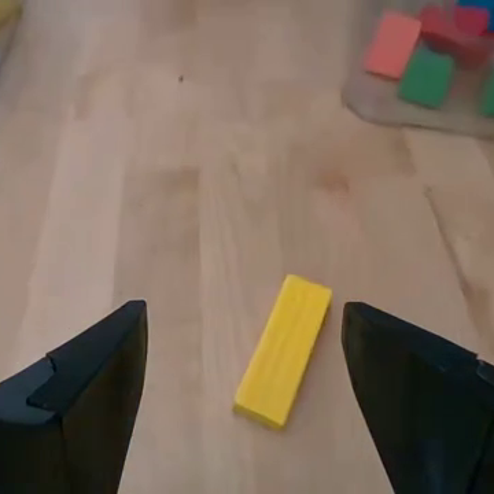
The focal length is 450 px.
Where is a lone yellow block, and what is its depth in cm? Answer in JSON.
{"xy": [284, 349], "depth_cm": 20.8}
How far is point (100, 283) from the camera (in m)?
0.244
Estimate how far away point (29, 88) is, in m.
0.338
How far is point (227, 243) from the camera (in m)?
0.257
